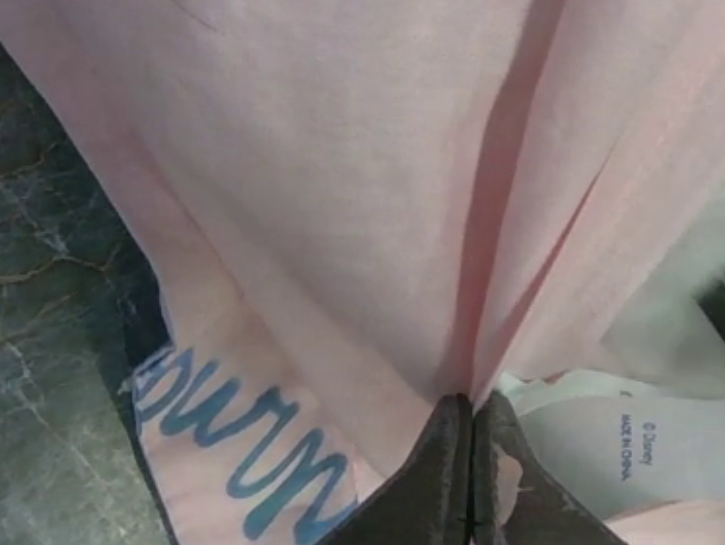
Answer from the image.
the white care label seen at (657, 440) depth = 16 centimetres
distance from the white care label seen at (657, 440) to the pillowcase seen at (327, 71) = 9 centimetres
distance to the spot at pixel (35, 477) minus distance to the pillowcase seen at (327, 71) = 6 centimetres
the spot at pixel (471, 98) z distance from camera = 12 centimetres
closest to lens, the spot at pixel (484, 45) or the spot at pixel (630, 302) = the spot at pixel (484, 45)
